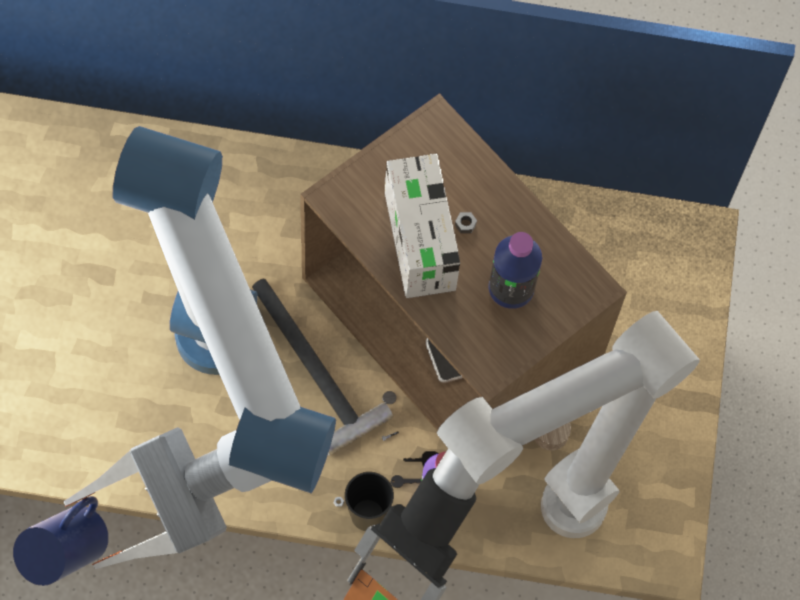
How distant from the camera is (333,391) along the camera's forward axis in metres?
2.869

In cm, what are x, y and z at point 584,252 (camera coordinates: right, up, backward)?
(25.3, 6.5, -268.6)

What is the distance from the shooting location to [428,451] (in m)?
2.861

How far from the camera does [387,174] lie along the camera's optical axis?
2.642m

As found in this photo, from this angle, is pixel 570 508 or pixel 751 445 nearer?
pixel 570 508

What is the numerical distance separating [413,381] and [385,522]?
1.577 ft

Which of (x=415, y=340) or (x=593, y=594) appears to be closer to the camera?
(x=415, y=340)

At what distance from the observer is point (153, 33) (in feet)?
9.937

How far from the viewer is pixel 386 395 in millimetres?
2895

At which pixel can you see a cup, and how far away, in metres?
(368, 499), 2.826 metres

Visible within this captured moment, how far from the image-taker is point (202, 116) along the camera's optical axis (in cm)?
325.3

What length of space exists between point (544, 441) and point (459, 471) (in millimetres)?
500

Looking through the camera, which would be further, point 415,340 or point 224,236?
point 415,340

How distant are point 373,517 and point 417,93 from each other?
719 millimetres

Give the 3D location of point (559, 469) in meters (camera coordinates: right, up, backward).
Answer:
(0.222, -0.236, -2.721)

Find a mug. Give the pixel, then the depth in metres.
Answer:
[61, 544], 2.378 metres

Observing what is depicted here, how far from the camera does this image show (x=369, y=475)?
275.4cm

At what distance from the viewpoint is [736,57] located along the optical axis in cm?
282.8

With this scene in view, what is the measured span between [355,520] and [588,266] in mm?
489
